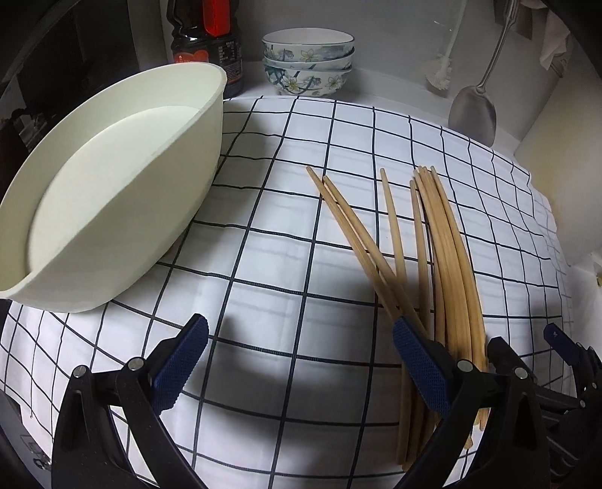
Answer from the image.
The surface at (378,182) closer than 10 centimeters to the lens?
nope
So is the tub at (113,181) further from the camera than 7 centimeters, would you say?
yep
Are the camera and the surface at (308,100) separated by more than 10 centimeters?
yep
Distance between the surface at (439,353) and the tub at (113,181) please
approx. 26.0 centimeters
